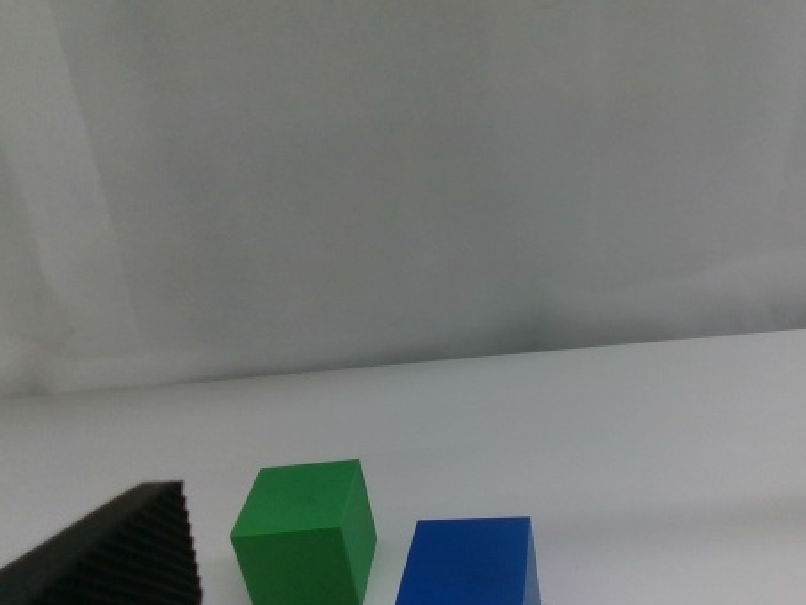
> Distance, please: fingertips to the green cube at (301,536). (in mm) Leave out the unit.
263
